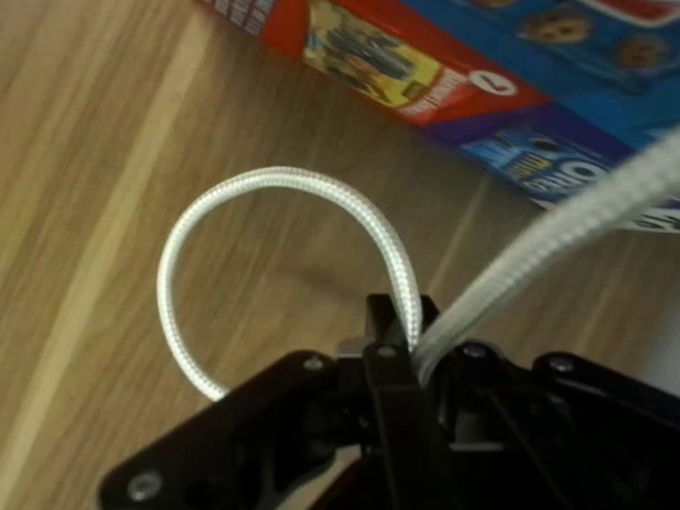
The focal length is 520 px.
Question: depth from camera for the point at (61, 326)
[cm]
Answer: 22.8 cm

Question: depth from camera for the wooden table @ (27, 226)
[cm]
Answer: 21.5 cm

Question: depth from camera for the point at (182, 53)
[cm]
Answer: 22.1 cm

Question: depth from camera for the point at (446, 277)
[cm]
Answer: 28.5 cm

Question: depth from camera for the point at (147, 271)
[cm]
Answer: 23.4 cm

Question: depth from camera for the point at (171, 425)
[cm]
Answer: 25.3 cm

